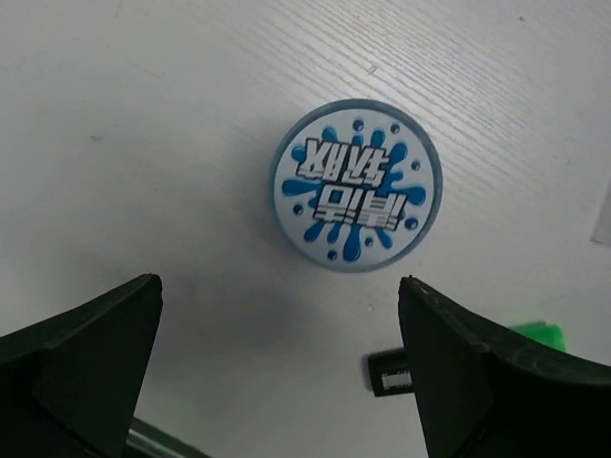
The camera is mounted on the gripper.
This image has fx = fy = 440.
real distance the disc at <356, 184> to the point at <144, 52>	129 millimetres
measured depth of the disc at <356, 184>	166 millimetres
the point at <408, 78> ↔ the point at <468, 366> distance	166 millimetres
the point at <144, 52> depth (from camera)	212 millimetres
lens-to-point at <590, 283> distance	243 millimetres
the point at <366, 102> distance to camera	162 millimetres
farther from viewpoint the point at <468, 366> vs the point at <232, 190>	the point at <232, 190>
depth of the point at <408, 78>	218 millimetres
